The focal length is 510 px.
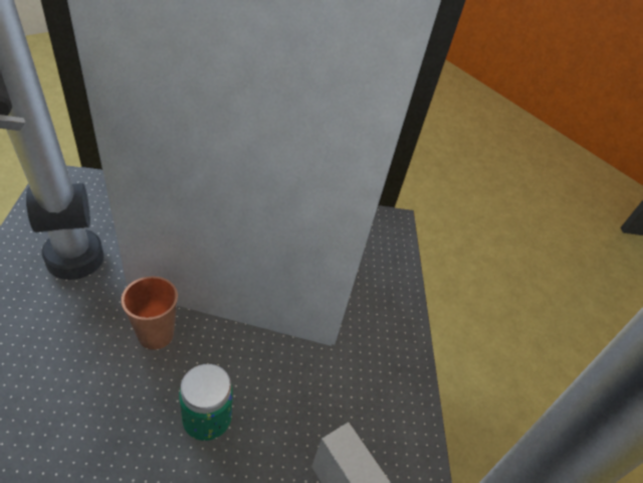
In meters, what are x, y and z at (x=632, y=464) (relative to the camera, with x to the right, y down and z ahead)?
(0.131, 0.094, 0.216)

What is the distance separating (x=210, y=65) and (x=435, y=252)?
193.8cm

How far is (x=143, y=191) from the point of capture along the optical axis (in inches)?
26.05

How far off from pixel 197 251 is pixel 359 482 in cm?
36.7

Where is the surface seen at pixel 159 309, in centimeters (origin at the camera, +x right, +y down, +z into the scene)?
(-24.9, 10.4, 78.6)

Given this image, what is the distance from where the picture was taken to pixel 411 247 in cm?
100.1

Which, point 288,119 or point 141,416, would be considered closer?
point 288,119

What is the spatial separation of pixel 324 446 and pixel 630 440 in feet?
1.530

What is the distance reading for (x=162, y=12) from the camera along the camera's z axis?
1.595ft

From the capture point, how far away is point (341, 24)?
18.10 inches

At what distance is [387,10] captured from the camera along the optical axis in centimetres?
44.3

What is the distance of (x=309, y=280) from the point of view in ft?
2.355

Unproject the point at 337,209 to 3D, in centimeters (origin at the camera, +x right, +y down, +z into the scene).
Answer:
(1.9, -3.8, 61.6)

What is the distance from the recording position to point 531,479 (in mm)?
253

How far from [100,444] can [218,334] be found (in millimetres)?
220

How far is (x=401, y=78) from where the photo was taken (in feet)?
1.588

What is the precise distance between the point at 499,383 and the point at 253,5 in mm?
1780

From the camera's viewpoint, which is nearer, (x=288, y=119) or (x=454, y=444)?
(x=288, y=119)

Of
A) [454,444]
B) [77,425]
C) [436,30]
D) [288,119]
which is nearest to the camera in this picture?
[288,119]

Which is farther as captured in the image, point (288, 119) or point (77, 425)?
point (77, 425)

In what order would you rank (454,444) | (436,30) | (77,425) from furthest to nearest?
(454,444), (436,30), (77,425)

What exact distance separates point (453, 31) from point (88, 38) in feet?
2.273

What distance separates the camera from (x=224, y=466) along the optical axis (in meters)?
0.673
